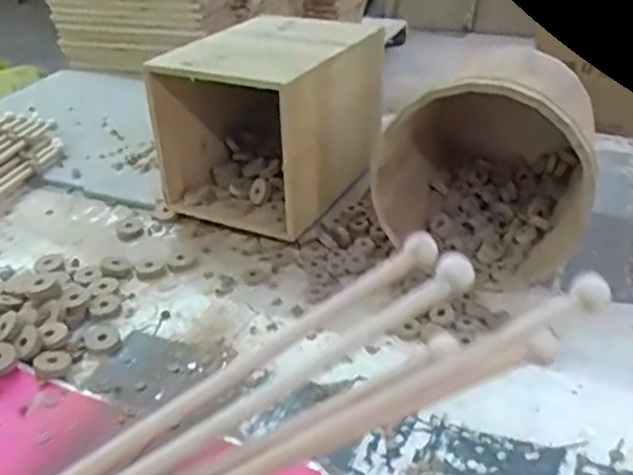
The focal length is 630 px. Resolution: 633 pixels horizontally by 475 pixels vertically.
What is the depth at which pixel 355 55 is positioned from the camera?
2.557ft

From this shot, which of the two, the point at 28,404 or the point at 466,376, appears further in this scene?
the point at 28,404

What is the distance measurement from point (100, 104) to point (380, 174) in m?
0.618

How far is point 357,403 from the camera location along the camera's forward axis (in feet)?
1.064

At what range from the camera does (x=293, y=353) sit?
0.620 meters

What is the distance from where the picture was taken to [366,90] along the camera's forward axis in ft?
2.746

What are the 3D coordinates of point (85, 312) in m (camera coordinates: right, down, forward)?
(-0.253, 0.082, 0.694)

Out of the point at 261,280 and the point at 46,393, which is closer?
the point at 46,393

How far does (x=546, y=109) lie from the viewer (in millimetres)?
595

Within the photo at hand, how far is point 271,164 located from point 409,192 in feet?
0.686

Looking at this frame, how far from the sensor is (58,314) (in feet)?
2.241

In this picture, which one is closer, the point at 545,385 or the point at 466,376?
the point at 466,376

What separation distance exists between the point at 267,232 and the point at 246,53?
9.24 inches

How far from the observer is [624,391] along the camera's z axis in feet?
1.896

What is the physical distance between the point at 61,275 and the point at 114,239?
0.322ft

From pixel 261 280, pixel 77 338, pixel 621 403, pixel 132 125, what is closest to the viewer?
pixel 621 403

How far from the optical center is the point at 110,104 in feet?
3.576

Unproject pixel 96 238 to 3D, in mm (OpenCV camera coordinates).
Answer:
(-286, 1, 821)

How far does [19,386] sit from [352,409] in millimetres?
416

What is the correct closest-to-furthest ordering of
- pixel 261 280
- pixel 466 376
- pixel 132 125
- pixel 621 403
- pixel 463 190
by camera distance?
pixel 466 376
pixel 621 403
pixel 261 280
pixel 463 190
pixel 132 125

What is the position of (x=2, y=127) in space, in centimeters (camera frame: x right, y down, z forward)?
(-50.7, -17.7, 102.4)

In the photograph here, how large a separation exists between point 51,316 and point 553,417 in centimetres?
51.0

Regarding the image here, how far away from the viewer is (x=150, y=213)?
85.5 cm
